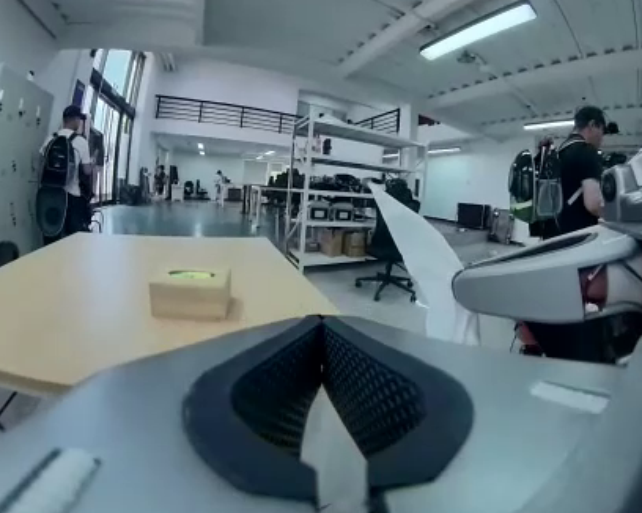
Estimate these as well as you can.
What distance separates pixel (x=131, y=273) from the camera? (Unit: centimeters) The depth is 61.8 centimeters.
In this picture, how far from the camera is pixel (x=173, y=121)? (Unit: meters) Close to 3.727 meters.
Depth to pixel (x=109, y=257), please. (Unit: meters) Its depth is about 0.686 meters.
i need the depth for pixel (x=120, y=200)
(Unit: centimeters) The camera is 422.6 centimeters from pixel (x=120, y=200).
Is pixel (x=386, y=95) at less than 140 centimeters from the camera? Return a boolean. false
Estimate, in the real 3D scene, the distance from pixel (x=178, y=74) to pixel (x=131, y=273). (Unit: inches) Somewhere around 198.4 inches.
